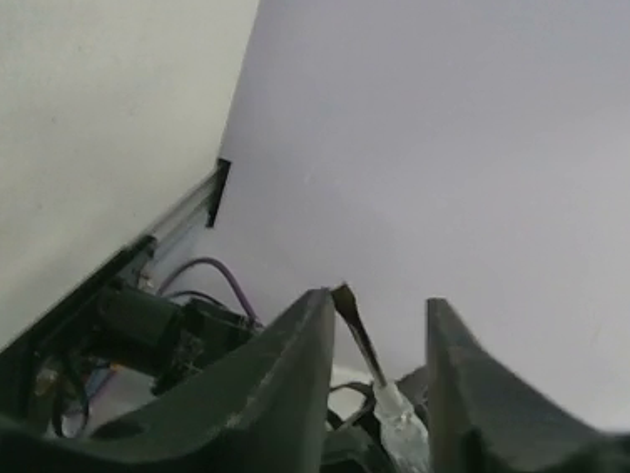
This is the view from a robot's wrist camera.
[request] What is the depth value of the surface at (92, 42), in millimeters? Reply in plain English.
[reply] From the lens, the surface at (92, 42) is about 387 mm away.
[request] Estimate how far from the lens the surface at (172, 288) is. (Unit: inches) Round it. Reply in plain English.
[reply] In this image, the depth of the surface at (172, 288) is roughly 32 in.
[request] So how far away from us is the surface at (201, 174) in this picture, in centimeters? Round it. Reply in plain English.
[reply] The surface at (201, 174) sits 73 cm from the camera.
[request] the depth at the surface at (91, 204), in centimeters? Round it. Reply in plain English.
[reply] The surface at (91, 204) sits 47 cm from the camera.
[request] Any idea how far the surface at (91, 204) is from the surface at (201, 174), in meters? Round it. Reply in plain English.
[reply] The distance of the surface at (91, 204) from the surface at (201, 174) is about 0.26 m.
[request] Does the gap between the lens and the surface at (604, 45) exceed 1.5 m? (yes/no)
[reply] no
